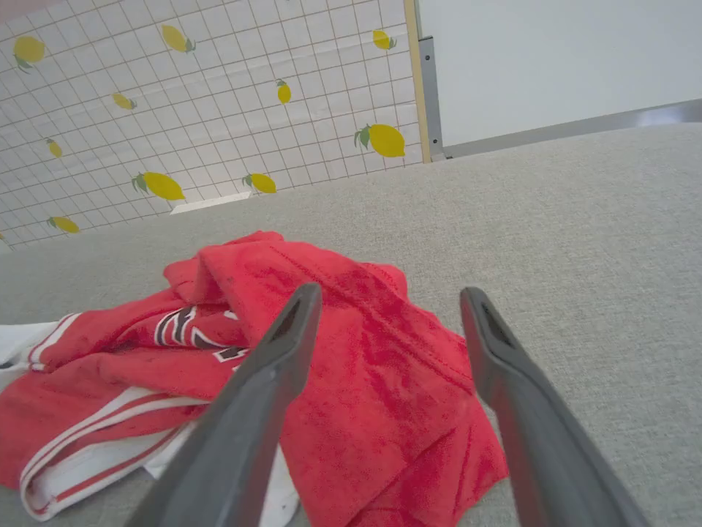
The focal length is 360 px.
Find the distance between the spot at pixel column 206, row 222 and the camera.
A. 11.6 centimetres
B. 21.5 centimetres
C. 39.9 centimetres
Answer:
C
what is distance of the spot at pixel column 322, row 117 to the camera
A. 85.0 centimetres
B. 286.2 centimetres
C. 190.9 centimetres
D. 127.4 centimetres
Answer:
A
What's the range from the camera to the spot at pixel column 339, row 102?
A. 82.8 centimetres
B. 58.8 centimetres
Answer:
A
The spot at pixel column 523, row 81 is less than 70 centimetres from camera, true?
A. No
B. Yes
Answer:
A
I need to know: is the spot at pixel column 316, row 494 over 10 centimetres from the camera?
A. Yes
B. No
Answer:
A
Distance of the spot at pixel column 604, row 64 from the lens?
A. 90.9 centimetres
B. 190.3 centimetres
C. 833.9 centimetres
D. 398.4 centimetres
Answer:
A
